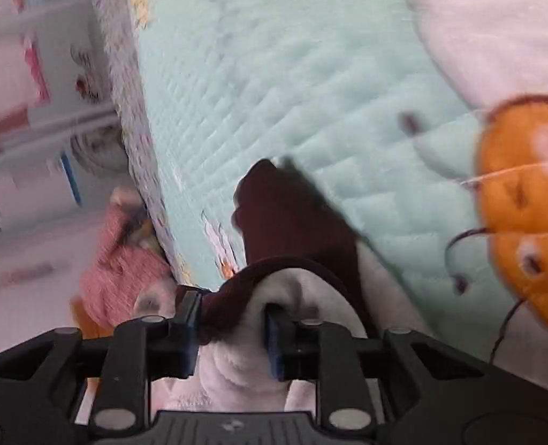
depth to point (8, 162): 2002 millimeters
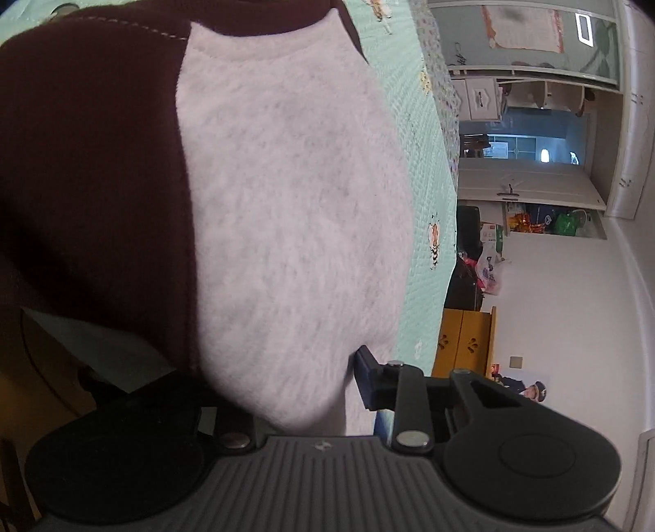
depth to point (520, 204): 2400 millimeters
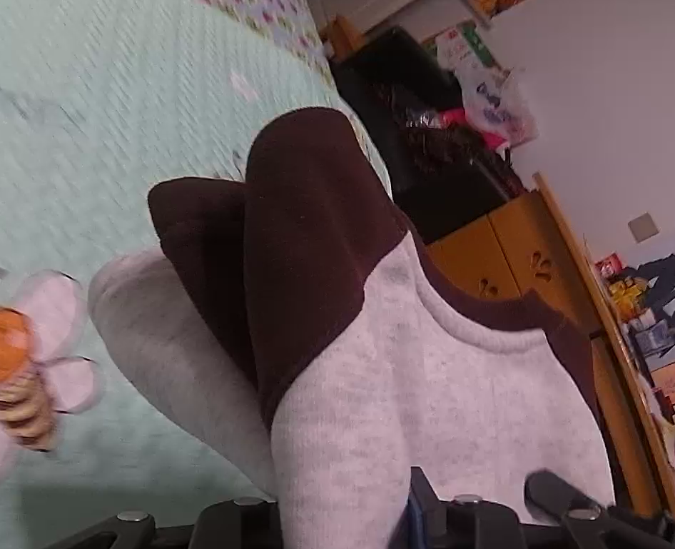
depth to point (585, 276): 1125 millimeters
